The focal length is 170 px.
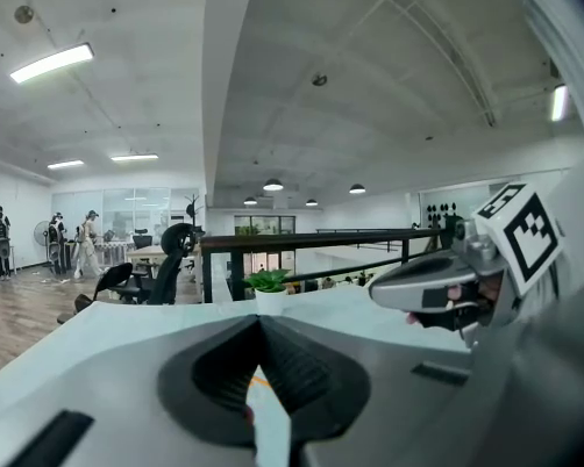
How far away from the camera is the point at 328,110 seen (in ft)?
10.509

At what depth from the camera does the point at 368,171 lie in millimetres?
5590

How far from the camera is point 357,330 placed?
0.474 meters

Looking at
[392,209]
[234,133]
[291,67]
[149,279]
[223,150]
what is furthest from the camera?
[392,209]

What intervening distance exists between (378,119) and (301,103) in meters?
1.900

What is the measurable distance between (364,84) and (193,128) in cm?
362.7

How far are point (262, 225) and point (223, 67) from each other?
18.296 feet

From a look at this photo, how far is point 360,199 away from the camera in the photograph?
6.047 m

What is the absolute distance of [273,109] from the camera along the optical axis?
3.018m

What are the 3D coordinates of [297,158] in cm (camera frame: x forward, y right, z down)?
(528.5, 21.5, -236.2)

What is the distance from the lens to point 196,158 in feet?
13.374

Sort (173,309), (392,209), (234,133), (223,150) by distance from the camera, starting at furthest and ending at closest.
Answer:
(392,209)
(223,150)
(234,133)
(173,309)

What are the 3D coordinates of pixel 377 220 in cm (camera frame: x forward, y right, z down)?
(572.8, 287.0, -43.1)

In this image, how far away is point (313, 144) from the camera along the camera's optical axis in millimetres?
4540

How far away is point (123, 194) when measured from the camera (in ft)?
10.729

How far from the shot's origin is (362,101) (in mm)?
2937

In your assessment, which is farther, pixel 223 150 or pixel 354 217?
pixel 354 217

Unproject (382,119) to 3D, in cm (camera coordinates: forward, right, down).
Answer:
(350.0, 217.8, -259.1)

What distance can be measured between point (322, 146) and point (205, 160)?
11.653 feet

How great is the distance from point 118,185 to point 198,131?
269.6cm

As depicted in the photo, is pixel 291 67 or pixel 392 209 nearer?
pixel 291 67

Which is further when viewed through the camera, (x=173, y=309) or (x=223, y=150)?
(x=223, y=150)

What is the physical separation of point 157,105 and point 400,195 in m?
6.932
